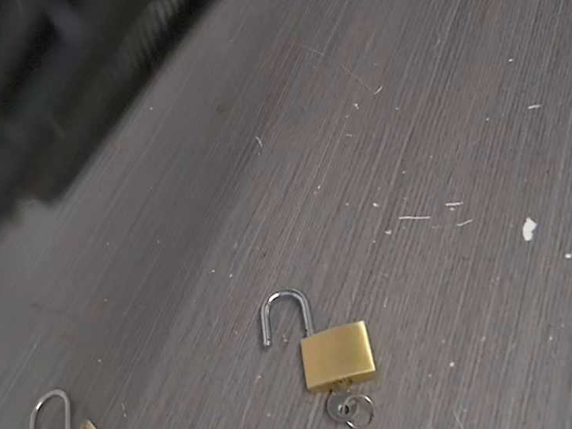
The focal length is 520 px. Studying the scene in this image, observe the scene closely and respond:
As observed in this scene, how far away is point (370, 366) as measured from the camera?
255 mm

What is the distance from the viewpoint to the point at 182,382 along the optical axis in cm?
29.2

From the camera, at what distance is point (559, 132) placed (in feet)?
1.03

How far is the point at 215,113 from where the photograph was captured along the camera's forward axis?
43.7 cm

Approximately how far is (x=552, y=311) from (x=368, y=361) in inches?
3.36

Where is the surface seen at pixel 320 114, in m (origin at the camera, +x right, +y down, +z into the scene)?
(0.022, -0.066, 0.391)

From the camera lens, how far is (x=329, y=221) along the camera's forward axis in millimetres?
329

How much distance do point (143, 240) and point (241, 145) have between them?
0.329 ft

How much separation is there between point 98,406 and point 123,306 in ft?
0.22

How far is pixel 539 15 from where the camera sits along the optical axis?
37.7 centimetres

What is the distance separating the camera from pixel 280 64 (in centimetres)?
44.7

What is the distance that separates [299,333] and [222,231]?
9.8 centimetres

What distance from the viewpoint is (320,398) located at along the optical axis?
26.2 centimetres

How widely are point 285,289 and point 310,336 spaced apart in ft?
0.13

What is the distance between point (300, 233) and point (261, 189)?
2.02 inches

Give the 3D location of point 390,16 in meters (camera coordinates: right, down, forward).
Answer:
(0.076, -0.140, 0.433)

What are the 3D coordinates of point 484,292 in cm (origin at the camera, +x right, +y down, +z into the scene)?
(9.6, 3.8, 27.1)

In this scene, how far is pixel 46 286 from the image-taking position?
0.38 meters
